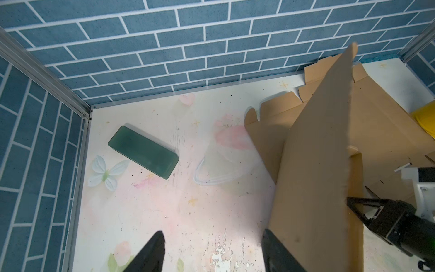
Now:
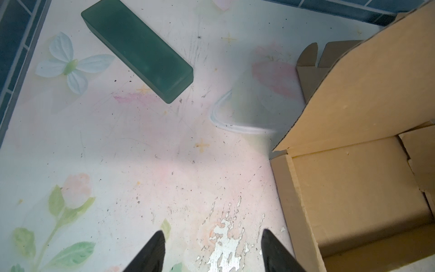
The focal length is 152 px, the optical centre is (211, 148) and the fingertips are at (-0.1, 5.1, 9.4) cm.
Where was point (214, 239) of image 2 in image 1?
[213, 264]
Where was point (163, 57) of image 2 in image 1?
[158, 153]
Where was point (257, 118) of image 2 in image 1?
[226, 170]
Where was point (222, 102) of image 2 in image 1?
[200, 167]
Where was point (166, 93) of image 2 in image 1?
[164, 174]
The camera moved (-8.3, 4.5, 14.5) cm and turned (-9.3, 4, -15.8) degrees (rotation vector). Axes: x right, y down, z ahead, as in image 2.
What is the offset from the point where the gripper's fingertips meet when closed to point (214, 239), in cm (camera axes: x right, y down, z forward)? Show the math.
Match in image 1: (213, 264)
Lens distortion: small, but non-square pixels can throw off triangulation
Depth by eye ≈ 23.4 cm
Right of the camera ≈ 0.5 cm
Down from the camera ≈ 13.0 cm
Offset = (right, down, depth) - fingertips = (0.5, 13.0, 23.4) - (-0.1, 5.1, 9.4) = (0.6, 7.9, 14.0) cm
Between the fingers? no
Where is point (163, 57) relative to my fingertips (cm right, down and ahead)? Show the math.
Match in image 1: (158, 153)
Lens distortion: small, but non-square pixels can throw off triangulation
Depth by eye ≈ 25.6 cm
Right of the camera ≈ -8.0 cm
Down from the camera ≈ -14.3 cm
Offset = (right, down, depth) - fingertips = (-8.0, -14.3, 25.6) - (-0.1, 5.1, 9.4) = (-7.9, -19.4, 16.2) cm
Between the fingers? no
